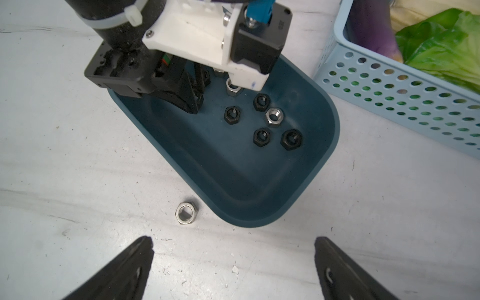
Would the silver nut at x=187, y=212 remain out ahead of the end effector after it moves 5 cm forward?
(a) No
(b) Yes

(b)

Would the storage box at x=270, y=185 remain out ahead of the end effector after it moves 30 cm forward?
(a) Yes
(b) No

(b)

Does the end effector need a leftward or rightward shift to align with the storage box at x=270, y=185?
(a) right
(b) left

(a)

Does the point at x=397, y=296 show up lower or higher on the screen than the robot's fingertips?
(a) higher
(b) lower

(b)

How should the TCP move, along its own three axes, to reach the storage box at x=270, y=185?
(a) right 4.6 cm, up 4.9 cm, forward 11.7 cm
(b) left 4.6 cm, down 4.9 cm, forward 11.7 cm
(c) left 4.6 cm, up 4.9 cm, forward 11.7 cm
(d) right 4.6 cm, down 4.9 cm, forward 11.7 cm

(d)

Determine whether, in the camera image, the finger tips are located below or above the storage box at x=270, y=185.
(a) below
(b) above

(a)

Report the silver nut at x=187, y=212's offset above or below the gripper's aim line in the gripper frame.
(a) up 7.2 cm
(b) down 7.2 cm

(b)

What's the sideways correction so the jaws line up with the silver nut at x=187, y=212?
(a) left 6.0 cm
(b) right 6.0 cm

(a)

